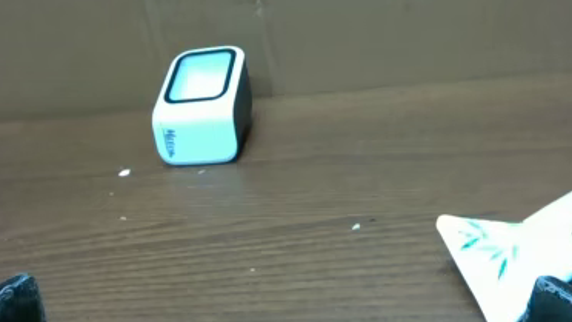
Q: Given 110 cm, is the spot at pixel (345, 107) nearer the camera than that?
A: Yes
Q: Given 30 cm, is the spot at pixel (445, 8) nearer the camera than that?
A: No
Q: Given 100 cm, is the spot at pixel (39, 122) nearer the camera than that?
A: Yes
